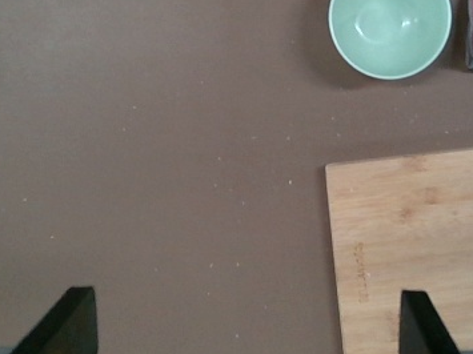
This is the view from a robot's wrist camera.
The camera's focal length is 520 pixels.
Prompt: what's the forward distance to the cutting board at x=441, y=225 from the fingertips along the gripper's axis
Response: 15.1 in

Prompt: What lateral correction lines the TCP up with the cutting board at x=441, y=225?
Response: right 7.2 in

